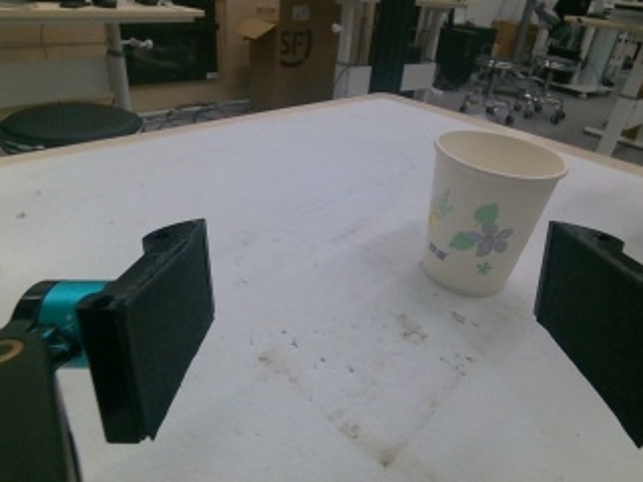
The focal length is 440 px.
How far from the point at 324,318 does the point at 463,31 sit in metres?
3.978

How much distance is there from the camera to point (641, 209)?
391 millimetres

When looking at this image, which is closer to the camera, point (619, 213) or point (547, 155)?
point (547, 155)

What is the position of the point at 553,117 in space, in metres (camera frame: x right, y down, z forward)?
(1.767, -0.941, 3.247)

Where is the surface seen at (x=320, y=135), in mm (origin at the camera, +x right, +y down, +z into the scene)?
(-1, -116, 481)

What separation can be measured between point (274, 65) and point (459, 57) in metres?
1.951

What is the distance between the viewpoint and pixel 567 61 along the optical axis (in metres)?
3.522

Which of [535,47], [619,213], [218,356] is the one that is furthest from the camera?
[535,47]

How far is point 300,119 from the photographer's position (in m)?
0.527

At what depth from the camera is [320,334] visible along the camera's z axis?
8.61 inches

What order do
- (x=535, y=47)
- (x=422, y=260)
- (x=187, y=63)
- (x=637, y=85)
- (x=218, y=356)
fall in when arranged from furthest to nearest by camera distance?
(x=535, y=47), (x=187, y=63), (x=637, y=85), (x=422, y=260), (x=218, y=356)

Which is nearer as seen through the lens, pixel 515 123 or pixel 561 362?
pixel 561 362

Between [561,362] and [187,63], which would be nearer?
[561,362]

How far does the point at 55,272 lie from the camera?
0.800ft

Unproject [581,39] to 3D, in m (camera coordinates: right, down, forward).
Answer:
(2.283, -1.773, 3.722)

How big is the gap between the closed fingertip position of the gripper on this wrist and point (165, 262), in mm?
53

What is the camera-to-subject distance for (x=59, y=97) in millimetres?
1687

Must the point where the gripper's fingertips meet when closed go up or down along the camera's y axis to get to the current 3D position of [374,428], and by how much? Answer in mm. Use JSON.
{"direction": "down", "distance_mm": 69}

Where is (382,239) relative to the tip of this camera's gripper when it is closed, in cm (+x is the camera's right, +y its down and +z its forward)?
(2.9, -0.8, 18.9)

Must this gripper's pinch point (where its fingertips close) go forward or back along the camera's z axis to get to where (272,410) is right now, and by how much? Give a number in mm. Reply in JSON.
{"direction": "forward", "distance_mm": 66}

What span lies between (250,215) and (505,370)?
0.639 feet

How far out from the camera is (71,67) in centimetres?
167.2

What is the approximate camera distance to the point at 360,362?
20.5 cm

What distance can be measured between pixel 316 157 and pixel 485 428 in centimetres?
30.2

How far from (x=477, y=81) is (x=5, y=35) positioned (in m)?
3.453

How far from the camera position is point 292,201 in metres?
0.340
